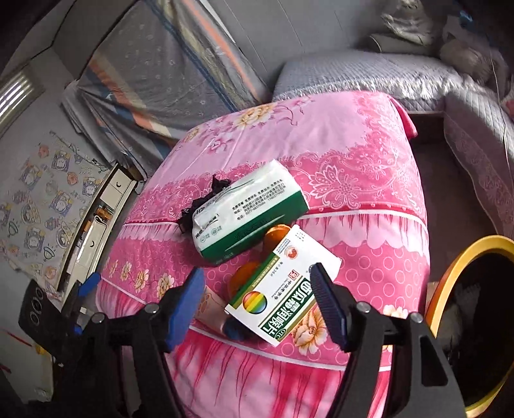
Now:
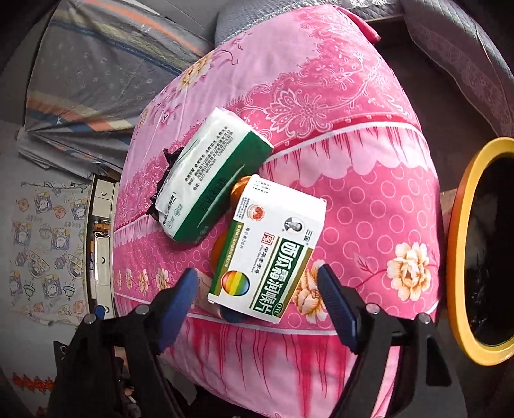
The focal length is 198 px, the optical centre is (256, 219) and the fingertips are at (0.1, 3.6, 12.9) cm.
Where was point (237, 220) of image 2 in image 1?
[275, 253]
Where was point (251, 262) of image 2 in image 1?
[274, 289]
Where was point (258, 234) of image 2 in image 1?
[287, 269]
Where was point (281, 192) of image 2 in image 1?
[313, 243]
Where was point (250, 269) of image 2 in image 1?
[271, 294]
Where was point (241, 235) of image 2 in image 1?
[274, 266]
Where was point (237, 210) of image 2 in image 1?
[278, 246]
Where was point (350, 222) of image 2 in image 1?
[354, 280]
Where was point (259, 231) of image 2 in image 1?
[289, 266]
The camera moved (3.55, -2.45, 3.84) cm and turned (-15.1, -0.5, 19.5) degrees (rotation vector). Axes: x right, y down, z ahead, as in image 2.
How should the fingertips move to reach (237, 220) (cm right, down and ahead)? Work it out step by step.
Same point in image 1: (275, 253)
Lens distortion: small
With the camera's turn undone = (275, 253) rotated by (15.1, 0.5, -19.5) degrees = (278, 193)
Shift in x = 278 − 237 = 41 px
Pixels from centre = 278 − 256 = 22 px
Depth = (focal length × move right − pixels from centre × move ahead) ÷ shift = (198 × 3.55 − 22 × 3.84) ÷ 41 = (702.9 − 84.48) ÷ 41 = 618.42 ÷ 41 = 15.1 cm
Right of the camera = (x − centre x) × depth ÷ focal length = (237 − 256) × 15.1 ÷ 198 = -1.4 cm
Down from the camera = (y − centre y) × depth ÷ focal length = (220 − 219) × 15.1 ÷ 198 = 0.1 cm
Offset = (right, down, depth) − fingertips = (-1.4, 0.1, 15.1) − (0.1, 3.6, 12.9) = (-1.5, -3.5, 2.2) cm
Between the fingers? no
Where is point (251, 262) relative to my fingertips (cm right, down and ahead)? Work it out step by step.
Same point in image 1: (274, 289)
Lens distortion: too large to triangulate
Depth by eye ≈ 15.1 cm
Right of the camera = (x − centre x) × depth ÷ focal length = (251 − 256) × 15.1 ÷ 198 = -0.4 cm
Down from the camera = (y − centre y) × depth ÷ focal length = (262 − 219) × 15.1 ÷ 198 = 3.3 cm
Offset = (right, down, depth) − fingertips = (-0.4, 3.3, 15.1) − (0.1, 3.6, 12.9) = (-0.5, -0.3, 2.2) cm
Between the fingers? no
